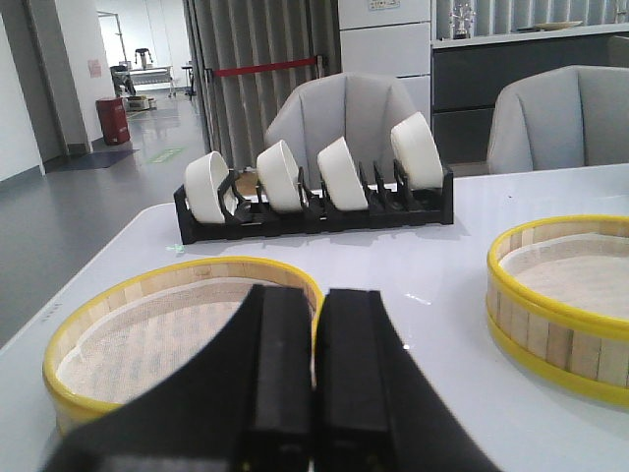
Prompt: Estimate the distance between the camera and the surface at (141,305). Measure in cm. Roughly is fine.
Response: About 48 centimetres.

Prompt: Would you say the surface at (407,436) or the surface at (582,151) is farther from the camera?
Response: The surface at (582,151) sits farther back.

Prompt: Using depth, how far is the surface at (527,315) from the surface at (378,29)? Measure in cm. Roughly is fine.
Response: That's roughly 310 centimetres.

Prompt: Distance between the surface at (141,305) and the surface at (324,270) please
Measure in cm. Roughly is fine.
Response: Estimated: 22 centimetres.

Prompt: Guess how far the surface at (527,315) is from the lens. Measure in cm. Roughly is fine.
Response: Looks like 38 centimetres.

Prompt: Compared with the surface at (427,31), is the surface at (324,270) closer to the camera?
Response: yep

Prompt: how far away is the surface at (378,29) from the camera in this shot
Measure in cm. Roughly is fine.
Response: Estimated at 318 centimetres.

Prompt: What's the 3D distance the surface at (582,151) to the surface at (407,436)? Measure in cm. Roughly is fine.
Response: About 115 centimetres.

